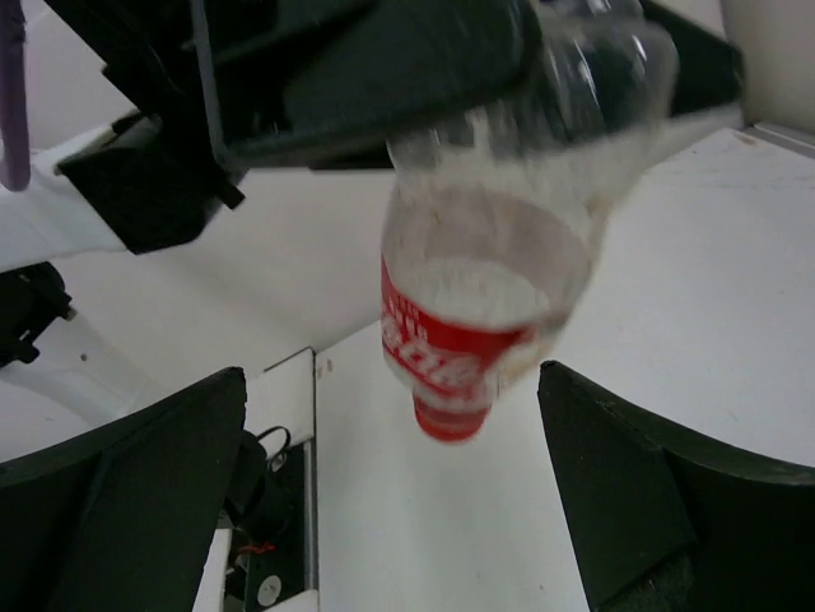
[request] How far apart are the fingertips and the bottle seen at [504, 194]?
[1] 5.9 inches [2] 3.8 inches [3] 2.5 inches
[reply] [3]
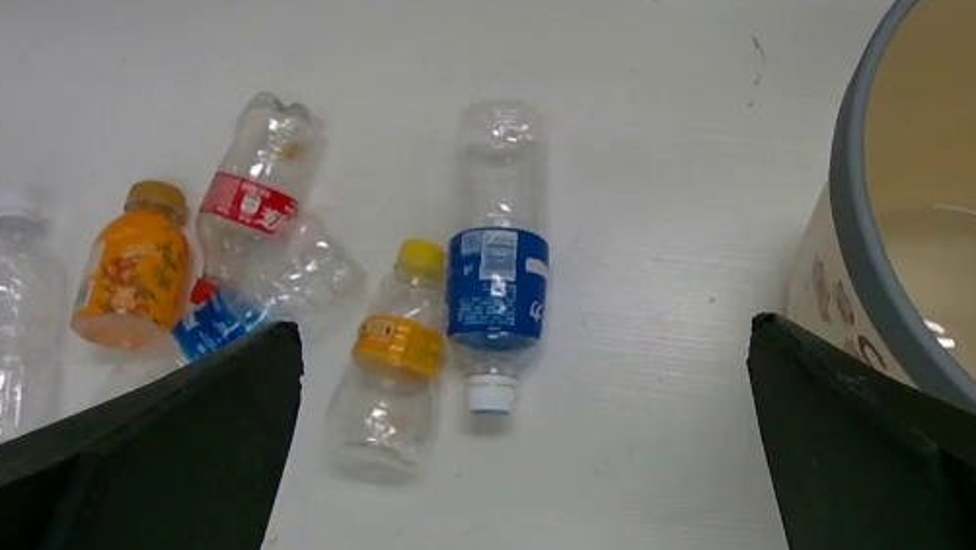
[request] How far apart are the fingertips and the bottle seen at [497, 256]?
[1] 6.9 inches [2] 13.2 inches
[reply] [2]
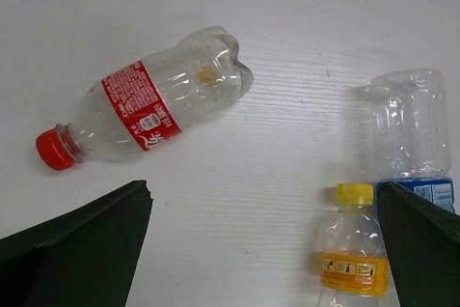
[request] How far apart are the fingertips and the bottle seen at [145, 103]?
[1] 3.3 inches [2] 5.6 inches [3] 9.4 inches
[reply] [2]
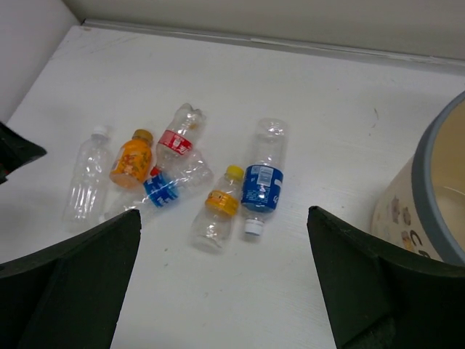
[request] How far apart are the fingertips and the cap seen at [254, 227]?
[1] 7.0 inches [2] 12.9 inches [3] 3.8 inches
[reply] [2]
